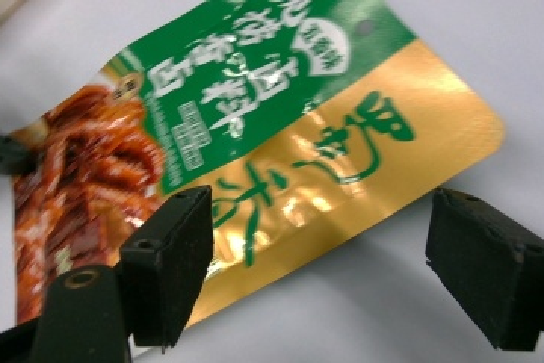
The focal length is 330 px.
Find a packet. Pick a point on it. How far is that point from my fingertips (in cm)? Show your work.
Where the fingertips would meet: at (314, 200), depth ≈ 11.2 cm
Packet: at (284, 102), depth ≈ 16.5 cm
Ahead = object depth - fingertip depth = 16.5 - 11.2 = 5.3 cm
Right of the fingertips ≈ -1.0 cm
Down from the fingertips ≈ -4.6 cm
Distance = sqrt(ahead^2 + right^2 + down^2) = sqrt(5.3^2 + (-1.0)^2 + (-4.6)^2) = 7.1 cm
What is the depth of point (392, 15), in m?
0.167
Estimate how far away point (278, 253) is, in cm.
14.3
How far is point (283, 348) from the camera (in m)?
0.132
